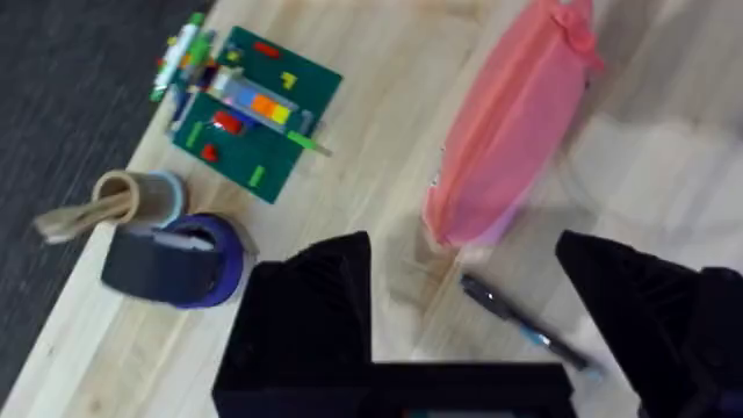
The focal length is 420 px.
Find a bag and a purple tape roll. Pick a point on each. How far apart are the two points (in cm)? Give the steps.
Bag: pixel (519, 106), depth ≈ 32.9 cm
Purple tape roll: pixel (202, 225), depth ≈ 43.5 cm
Offset in the image plane ≈ 30.4 cm
Depth offset = 43.5 - 32.9 = 10.6 cm
Distance = √(offset in the image plane² + depth offset²) = √(30.4² + 10.6²) = 32.2 cm
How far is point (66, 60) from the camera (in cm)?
174.5
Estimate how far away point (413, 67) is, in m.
0.444
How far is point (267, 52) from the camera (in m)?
0.482
